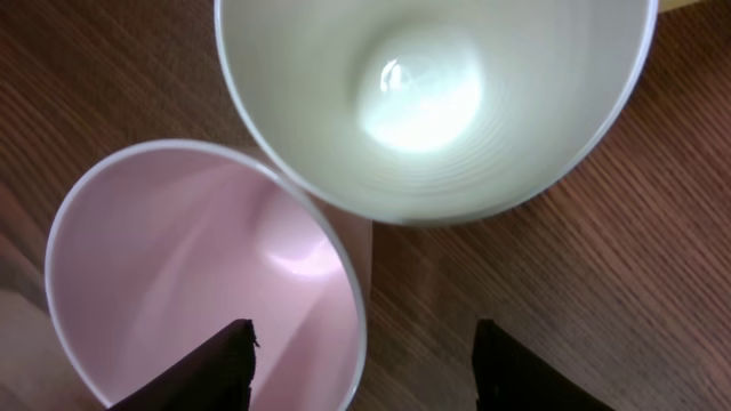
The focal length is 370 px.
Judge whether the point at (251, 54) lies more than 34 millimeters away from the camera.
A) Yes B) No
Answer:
A) Yes
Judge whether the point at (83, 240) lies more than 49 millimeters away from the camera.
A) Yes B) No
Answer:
A) Yes
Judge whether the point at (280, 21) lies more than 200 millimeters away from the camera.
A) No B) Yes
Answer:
A) No
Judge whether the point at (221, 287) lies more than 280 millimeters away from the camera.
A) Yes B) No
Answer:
B) No
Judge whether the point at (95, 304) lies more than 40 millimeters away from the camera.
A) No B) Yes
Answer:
B) Yes
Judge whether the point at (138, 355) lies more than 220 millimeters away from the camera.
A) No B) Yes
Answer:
A) No
